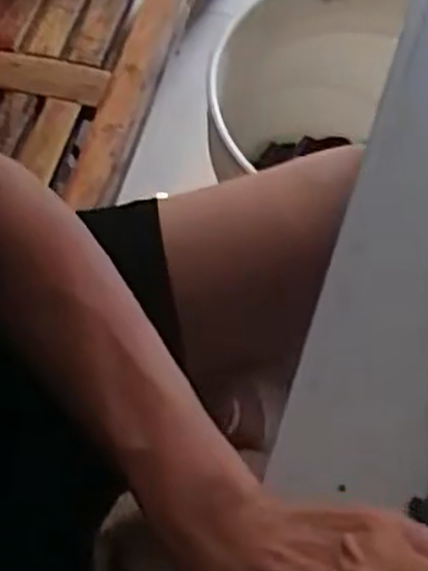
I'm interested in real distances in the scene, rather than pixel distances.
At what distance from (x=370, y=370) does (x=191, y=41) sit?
0.90m

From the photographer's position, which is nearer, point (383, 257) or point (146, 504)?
point (146, 504)

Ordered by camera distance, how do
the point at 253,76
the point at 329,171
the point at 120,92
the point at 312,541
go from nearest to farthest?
the point at 312,541
the point at 329,171
the point at 120,92
the point at 253,76

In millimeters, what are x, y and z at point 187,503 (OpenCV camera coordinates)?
(-11, 91, 358)

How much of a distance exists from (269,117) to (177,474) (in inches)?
28.69

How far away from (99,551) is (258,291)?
18.2cm

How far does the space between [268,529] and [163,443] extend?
0.194 feet

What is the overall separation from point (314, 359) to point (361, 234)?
0.08 meters

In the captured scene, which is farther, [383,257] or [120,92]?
[120,92]

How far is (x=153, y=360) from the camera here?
385 mm

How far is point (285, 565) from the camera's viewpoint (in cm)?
32.9

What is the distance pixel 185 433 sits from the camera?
1.223 feet

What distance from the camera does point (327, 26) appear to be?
0.89 meters

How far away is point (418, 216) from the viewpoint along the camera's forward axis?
18.13 inches

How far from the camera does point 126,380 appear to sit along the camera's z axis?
14.89 inches

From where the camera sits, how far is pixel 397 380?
1.368ft

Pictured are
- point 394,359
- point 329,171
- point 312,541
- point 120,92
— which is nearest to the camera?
point 312,541

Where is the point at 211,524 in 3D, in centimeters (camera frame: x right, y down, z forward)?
(-0.1, 9.9, 35.2)

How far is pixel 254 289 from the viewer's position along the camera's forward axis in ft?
1.73

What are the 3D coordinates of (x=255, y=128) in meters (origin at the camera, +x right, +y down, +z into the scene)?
(0.053, -0.200, 1.044)

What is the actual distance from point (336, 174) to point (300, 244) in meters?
0.05

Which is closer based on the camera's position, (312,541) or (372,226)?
(312,541)

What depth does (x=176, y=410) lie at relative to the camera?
0.38m
